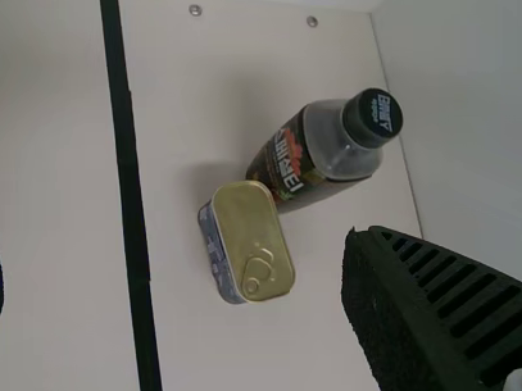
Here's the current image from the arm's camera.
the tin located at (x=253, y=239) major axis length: 9.9 centimetres
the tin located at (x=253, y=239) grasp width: 6.6 centimetres
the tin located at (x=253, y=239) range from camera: 41.9 centimetres
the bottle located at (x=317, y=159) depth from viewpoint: 37.2 centimetres
